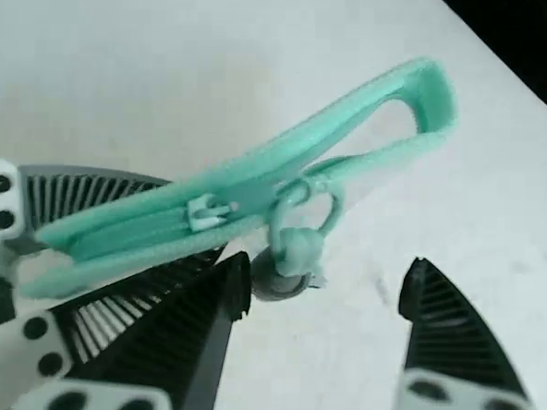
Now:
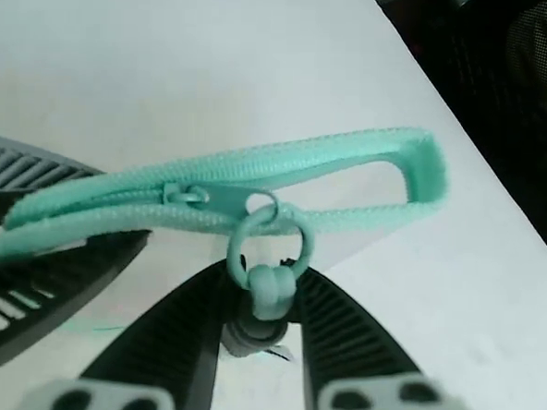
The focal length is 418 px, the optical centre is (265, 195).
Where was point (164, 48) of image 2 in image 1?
[165, 25]
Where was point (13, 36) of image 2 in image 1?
[24, 44]
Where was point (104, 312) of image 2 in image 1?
hidden
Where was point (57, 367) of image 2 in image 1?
hidden
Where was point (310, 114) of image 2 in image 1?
[323, 61]
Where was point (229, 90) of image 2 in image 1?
[237, 53]
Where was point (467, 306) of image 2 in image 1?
[517, 228]
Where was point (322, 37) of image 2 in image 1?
out of view
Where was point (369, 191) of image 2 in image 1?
[396, 129]
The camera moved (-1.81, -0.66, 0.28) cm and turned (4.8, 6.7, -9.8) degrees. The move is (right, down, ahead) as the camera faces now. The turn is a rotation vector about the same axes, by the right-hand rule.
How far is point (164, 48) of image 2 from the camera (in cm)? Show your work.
Same point in image 1: (165, 25)
Lens distortion: small
Without the rotation = (165, 25) rotated by (-4.8, -6.7, 9.8) degrees = (144, 41)
Parallax in x = 144 - 164 = -20 px
Pixels from centre = 144 - 265 = -121 px
Depth = (focal length * move right - pixels from centre * move ahead) / parallax = (418 * (-1.81) - (-121) * 0.28) / (-20) = (-756.58 - (-33.88)) / (-20) = -722.7 / (-20) = 36.1 cm
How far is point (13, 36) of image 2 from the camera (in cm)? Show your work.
Same point in image 1: (24, 44)
Lens distortion: small
Without the rotation = (24, 44) rotated by (-4.8, -6.7, 9.8) degrees = (-8, 29)
Parallax in x = -8 - 13 = -21 px
Pixels from centre = -8 - 265 = -273 px
Depth = (focal length * move right - pixels from centre * move ahead) / parallax = (418 * (-1.81) - (-273) * 0.28) / (-21) = (-756.58 - (-76.44)) / (-21) = -680.14 / (-21) = 32.4 cm
